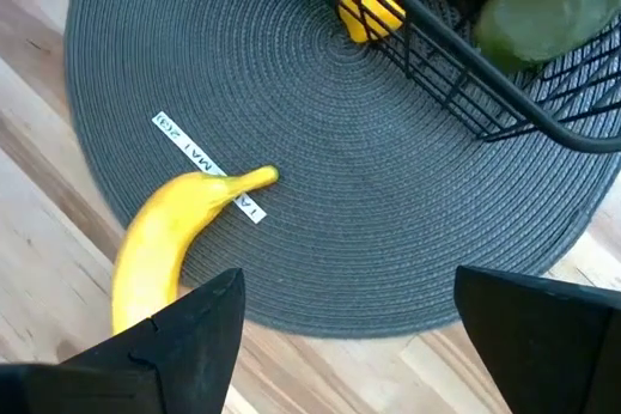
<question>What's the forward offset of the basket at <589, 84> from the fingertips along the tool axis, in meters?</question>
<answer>Projected onto the approach axis, the distance from the fingertips to the basket at <589, 84> comes to 0.152 meters.</answer>
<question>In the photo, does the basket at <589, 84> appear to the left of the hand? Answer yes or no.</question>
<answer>no</answer>
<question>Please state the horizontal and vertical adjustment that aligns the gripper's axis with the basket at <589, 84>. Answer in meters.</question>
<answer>In the gripper frame, pointing the fingers straight at the basket at <589, 84> calls for a shift of 0.155 meters to the right and 0.049 meters up.</answer>
